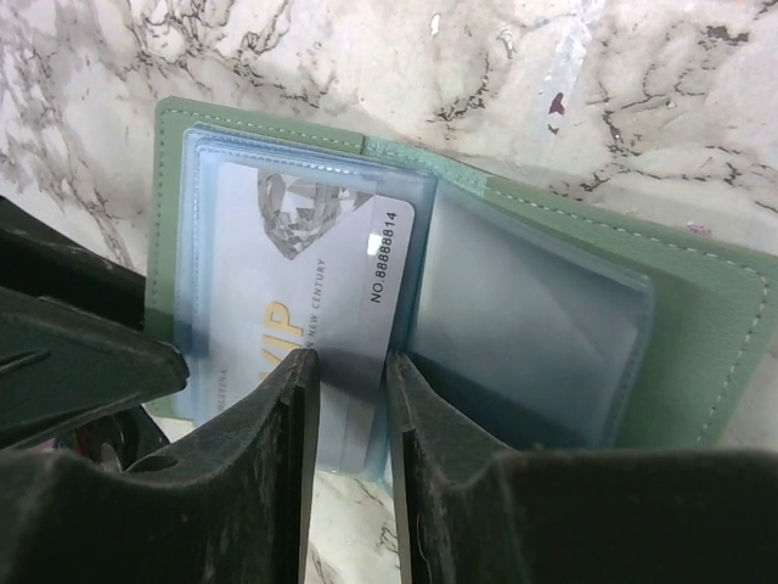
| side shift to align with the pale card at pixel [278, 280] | 2.0 centimetres to the left. |
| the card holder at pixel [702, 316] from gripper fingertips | 8.6 centimetres. |
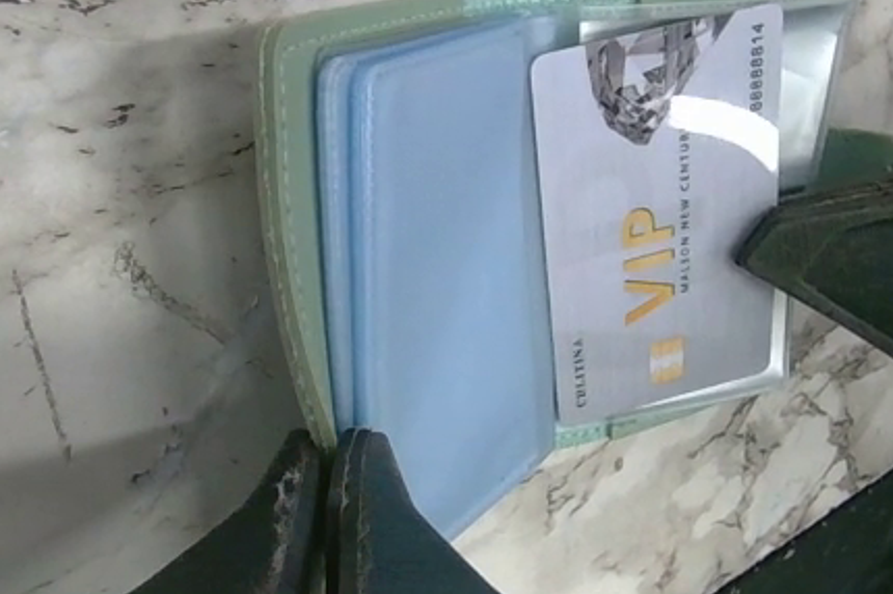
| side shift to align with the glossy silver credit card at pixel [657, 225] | 6.4 centimetres to the right. |
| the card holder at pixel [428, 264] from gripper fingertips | 3.4 centimetres. |
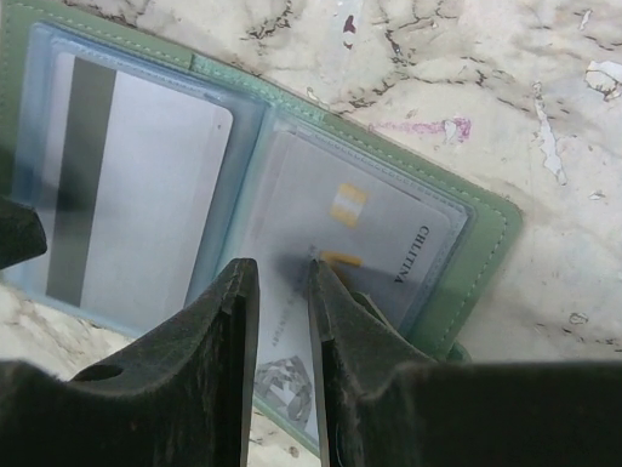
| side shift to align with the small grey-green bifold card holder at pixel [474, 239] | 4.9 centimetres to the right. |
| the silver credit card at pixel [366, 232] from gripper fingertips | 2.6 centimetres. |
